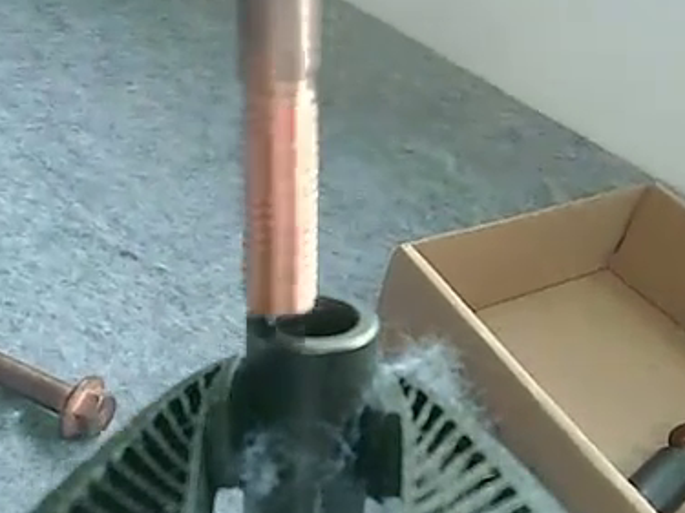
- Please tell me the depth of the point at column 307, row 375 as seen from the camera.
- 108 millimetres
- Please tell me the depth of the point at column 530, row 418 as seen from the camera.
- 257 millimetres
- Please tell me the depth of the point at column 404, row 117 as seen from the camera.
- 500 millimetres
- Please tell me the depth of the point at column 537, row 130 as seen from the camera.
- 520 millimetres
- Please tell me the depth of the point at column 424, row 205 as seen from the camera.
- 427 millimetres
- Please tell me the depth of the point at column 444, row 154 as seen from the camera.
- 474 millimetres
